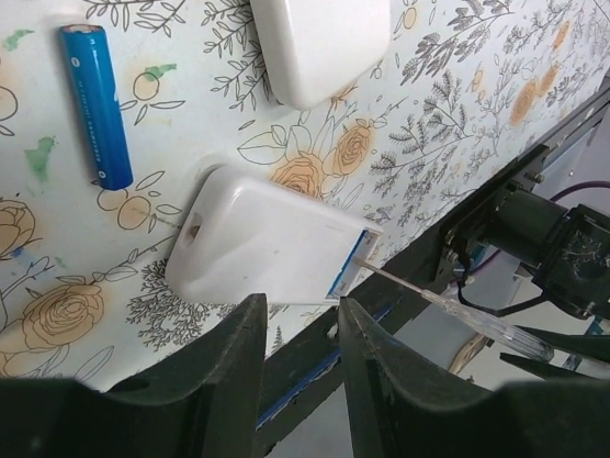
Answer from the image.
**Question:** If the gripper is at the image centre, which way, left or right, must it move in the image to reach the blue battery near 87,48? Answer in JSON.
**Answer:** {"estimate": "left"}

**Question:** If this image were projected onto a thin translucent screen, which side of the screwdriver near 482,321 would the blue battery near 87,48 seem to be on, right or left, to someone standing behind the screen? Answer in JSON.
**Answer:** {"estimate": "right"}

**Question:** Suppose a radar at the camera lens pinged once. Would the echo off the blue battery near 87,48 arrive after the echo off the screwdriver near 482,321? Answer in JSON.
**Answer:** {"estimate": "no"}

